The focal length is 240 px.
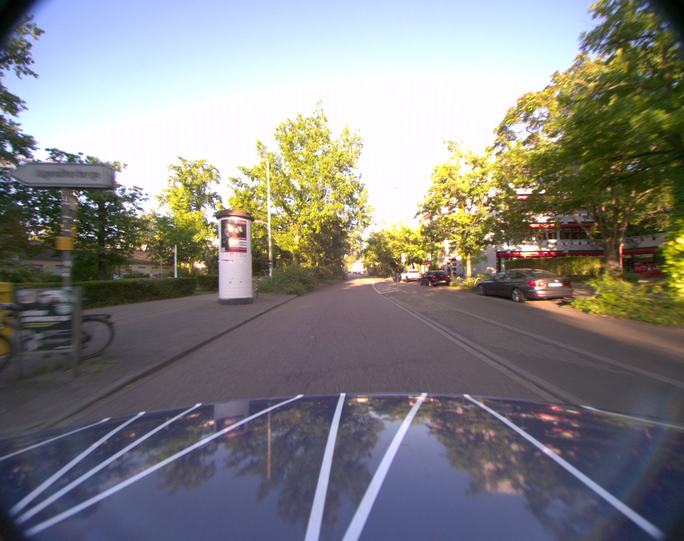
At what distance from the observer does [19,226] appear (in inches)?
626

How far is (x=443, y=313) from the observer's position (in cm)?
865

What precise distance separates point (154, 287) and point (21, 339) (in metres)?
10.1

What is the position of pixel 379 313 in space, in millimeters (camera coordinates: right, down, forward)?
(1357, 1521, 9034)

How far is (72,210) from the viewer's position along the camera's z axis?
52.6 ft

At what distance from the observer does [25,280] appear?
10.2 m

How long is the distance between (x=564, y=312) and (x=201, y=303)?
1535 centimetres

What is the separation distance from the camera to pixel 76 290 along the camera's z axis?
28.9 feet

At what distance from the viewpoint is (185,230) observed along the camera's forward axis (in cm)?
1586

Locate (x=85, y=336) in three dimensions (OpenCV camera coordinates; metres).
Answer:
(-4.34, 1.06, 4.05)

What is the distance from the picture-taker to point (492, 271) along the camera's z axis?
116 ft

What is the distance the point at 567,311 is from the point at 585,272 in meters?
18.7

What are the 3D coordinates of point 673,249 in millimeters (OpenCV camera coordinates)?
(9060, -647, 6593)

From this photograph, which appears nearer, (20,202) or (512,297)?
(512,297)

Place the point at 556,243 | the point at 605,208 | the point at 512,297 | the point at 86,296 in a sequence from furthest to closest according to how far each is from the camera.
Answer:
the point at 556,243 → the point at 605,208 → the point at 512,297 → the point at 86,296

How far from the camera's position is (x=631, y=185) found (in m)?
8.68

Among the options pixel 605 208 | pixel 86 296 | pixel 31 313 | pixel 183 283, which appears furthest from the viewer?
pixel 605 208

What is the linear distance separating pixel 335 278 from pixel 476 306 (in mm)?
24460

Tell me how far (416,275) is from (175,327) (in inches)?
1019

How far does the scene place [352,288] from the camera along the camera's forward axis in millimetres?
21388

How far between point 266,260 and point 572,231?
46.2 meters

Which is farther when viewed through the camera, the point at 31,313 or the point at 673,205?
the point at 673,205

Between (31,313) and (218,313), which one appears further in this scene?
(218,313)
